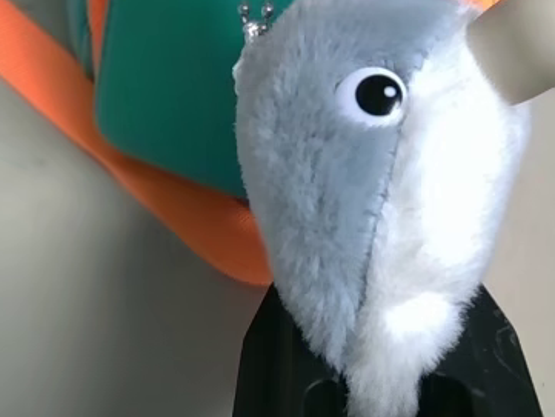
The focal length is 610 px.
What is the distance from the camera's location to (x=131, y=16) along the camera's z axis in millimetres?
162

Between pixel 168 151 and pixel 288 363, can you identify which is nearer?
pixel 288 363

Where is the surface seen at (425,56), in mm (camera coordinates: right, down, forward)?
(20, -20, 81)

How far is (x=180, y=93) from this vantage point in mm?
174

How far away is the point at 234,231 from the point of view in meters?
0.215

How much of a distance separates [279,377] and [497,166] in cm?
4.2

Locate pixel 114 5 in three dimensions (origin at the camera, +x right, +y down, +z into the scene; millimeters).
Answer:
(-42, -53, 163)

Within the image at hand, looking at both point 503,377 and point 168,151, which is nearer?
point 503,377

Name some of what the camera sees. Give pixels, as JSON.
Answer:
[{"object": "orange webbing strap", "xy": [0, 48]}]

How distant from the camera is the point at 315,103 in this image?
0.084 meters

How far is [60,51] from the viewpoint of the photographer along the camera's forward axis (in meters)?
0.233

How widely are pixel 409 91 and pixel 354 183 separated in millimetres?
14

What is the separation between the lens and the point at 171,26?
0.159 metres

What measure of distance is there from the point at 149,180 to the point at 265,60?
0.434ft

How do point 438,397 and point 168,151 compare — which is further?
point 168,151

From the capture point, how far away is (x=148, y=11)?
0.159m

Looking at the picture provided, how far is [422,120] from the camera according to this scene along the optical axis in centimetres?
8.1
